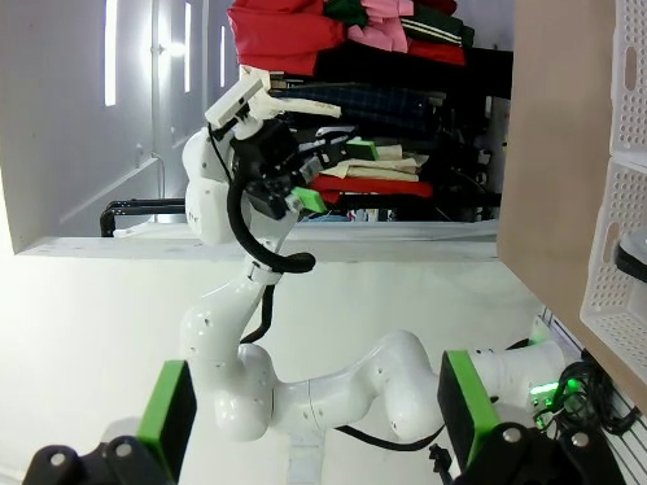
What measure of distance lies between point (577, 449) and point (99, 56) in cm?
325.1

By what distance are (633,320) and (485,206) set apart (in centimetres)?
216.5

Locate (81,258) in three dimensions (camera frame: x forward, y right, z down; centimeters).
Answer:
(177.0, -100.1, 7.1)

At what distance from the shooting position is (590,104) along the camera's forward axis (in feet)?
1.967

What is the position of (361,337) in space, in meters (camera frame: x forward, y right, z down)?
(1.931, 0.157, 0.397)

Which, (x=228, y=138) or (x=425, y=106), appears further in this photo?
(x=425, y=106)

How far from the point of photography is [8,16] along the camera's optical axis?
5.181 ft

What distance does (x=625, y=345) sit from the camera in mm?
475

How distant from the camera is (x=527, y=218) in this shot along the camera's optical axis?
82.8 cm

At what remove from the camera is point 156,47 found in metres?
3.853

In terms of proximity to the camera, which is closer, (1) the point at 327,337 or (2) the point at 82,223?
(1) the point at 327,337

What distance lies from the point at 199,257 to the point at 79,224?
1185mm

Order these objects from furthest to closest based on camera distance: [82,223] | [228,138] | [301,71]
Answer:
[82,223] > [301,71] > [228,138]

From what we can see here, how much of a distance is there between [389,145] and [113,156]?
6.951 feet

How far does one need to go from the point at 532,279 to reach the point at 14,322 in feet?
6.851

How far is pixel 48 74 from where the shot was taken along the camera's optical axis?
6.738 feet

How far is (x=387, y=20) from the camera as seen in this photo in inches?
63.57

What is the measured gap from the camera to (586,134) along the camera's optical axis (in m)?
0.618

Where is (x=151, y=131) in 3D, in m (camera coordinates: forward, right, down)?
(3.865, -1.513, -0.970)

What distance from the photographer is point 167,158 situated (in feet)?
14.670

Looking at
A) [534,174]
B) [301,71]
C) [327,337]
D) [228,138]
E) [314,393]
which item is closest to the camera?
[228,138]

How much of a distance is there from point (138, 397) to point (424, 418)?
1.585 m

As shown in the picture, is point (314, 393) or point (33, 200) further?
point (33, 200)
